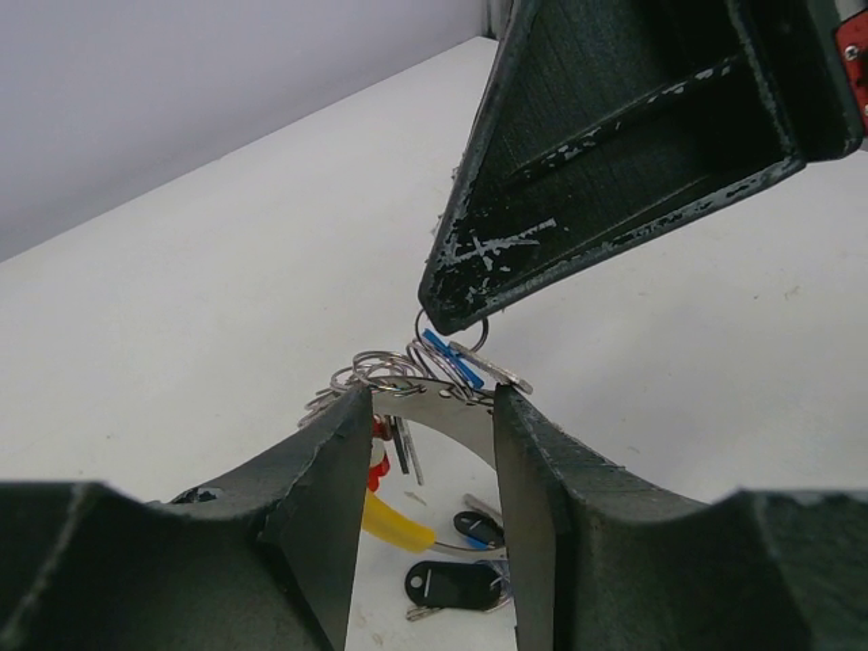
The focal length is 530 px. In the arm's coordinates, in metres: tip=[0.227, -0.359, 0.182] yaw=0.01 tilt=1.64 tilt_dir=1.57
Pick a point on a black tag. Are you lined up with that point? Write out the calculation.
Black tag: at (465, 586)
Spot straight below the gripper: (440, 430)
Gap right in the image ≈ 0.000 m
Gap up in the image ≈ -0.001 m
Image right, in the arm's axes = (cos(yaw), sin(yaw)) = (cos(0.01), sin(0.01)) = (1.000, 0.010)
Image up, in the arm's axes = (-sin(yaw), cos(yaw)) = (-0.010, 1.000)
Move = gap right * image right + gap up * image up = 0.000 * (1.000, 0.010) + (-0.001) * (-0.010, 1.000) = (0.000, -0.001) m
Target = tip + move = (0.227, -0.359) + (0.000, -0.001) = (0.227, -0.360) m
Distance to move = sqrt(0.000^2 + (-0.001)^2) = 0.001 m
Lined up (within 0.02 m)? 0.001 < 0.02, so yes
